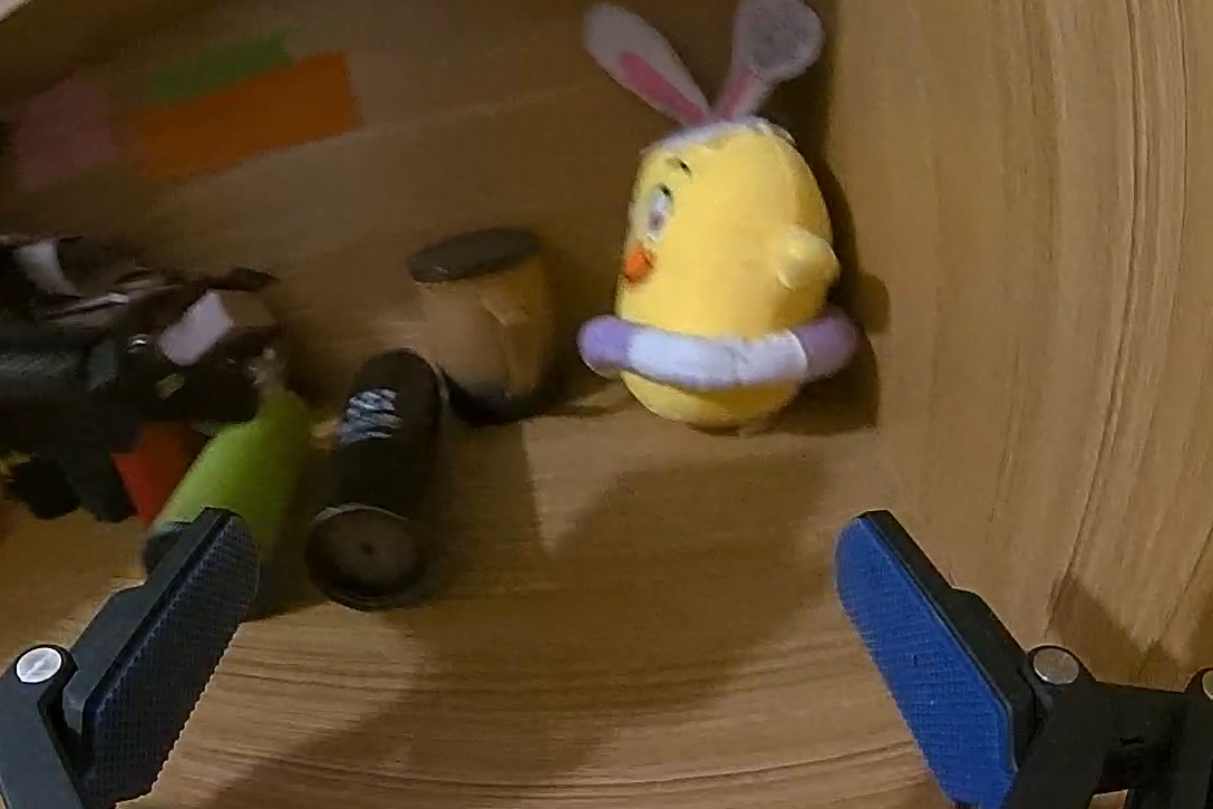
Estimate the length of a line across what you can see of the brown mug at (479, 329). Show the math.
True span ≈ 8.6 cm
Edges: (430, 343), (553, 309)
Span in pixels = √((553 - 430)² + (343 - 309)²) = 128 px
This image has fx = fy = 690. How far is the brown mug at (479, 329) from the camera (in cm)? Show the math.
Depth = focal length · true span / span in pixels = 690 · 8.6 / 128 = 46.4 cm
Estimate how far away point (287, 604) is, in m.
0.320
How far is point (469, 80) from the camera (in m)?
0.472
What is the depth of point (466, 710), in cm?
24.4
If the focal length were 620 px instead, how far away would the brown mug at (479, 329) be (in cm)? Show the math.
Depth = focal length · true span / span in pixels = 620 · 8.6 / 128 = 41.7 cm
